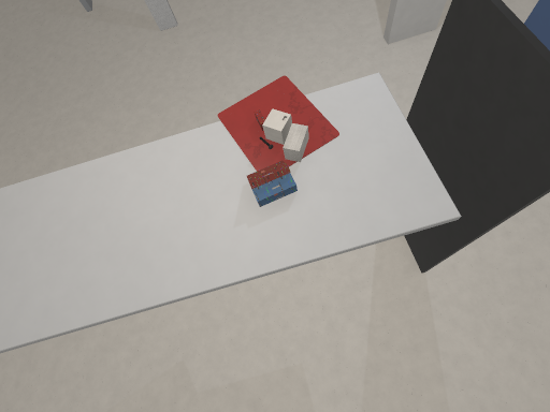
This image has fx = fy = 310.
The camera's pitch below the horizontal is 65°.
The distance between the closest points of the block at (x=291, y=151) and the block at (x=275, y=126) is 1.2 centimeters.
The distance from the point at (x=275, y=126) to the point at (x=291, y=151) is 9.1 centimeters.
